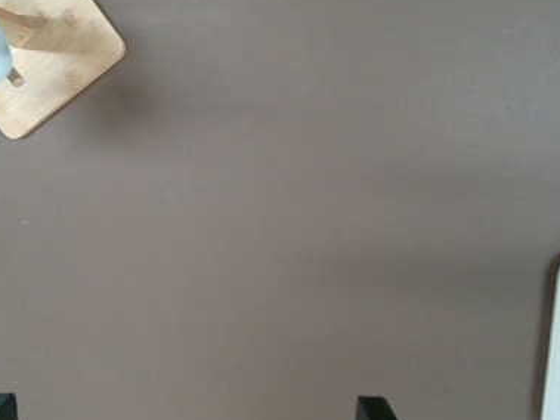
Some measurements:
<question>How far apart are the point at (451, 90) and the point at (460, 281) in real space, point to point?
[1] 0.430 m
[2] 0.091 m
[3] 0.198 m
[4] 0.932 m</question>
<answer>[3] 0.198 m</answer>
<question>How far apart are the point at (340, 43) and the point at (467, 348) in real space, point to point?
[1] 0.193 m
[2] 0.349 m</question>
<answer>[2] 0.349 m</answer>
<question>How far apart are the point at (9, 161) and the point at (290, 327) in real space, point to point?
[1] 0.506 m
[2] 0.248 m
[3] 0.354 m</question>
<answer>[3] 0.354 m</answer>
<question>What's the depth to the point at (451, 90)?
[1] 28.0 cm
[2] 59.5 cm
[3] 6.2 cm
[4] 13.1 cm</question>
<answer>[2] 59.5 cm</answer>
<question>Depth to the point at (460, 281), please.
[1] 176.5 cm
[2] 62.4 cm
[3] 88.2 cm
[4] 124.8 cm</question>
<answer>[2] 62.4 cm</answer>
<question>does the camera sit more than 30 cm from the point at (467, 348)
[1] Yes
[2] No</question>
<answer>[1] Yes</answer>
